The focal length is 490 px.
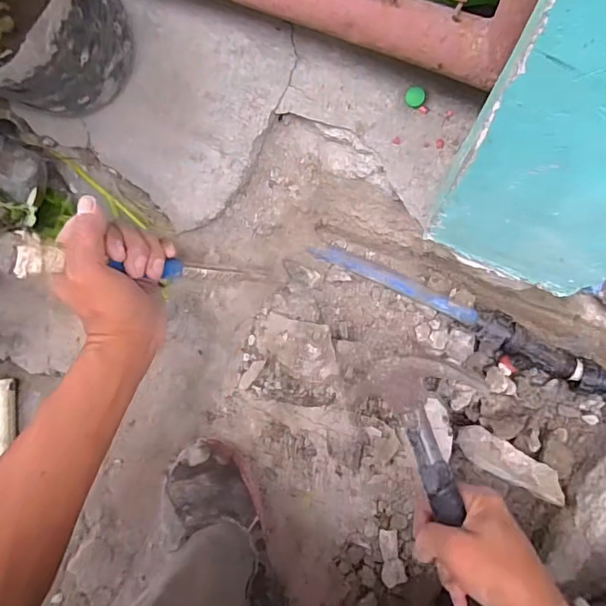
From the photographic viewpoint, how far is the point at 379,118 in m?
0.492

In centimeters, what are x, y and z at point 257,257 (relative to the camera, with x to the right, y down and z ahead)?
(-5.3, -5.4, 59.1)

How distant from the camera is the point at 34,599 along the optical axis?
13.34 inches

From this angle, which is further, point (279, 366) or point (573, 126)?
point (279, 366)

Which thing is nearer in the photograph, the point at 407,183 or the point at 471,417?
the point at 407,183

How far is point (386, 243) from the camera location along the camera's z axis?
59.4 cm

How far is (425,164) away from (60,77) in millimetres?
340

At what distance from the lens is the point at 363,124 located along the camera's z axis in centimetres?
49.4

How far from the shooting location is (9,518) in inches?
12.81

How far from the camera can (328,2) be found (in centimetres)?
41.6

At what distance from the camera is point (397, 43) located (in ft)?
1.365

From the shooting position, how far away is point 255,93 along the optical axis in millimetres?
511

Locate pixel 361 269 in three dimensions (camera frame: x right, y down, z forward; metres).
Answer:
(0.075, -0.042, 0.614)

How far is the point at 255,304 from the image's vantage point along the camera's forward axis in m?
0.590

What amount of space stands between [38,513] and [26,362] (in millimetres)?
259

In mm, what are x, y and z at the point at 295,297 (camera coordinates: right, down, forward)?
(-8, -7, 618)

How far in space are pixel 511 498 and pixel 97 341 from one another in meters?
0.520

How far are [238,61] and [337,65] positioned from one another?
101 mm

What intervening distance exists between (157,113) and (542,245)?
1.346ft

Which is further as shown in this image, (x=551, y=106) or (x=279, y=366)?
(x=279, y=366)

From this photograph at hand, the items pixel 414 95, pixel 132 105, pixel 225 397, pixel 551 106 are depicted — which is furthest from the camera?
pixel 225 397

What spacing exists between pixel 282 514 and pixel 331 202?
0.372 m

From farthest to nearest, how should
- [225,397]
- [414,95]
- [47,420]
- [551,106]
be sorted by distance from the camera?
[225,397]
[414,95]
[47,420]
[551,106]
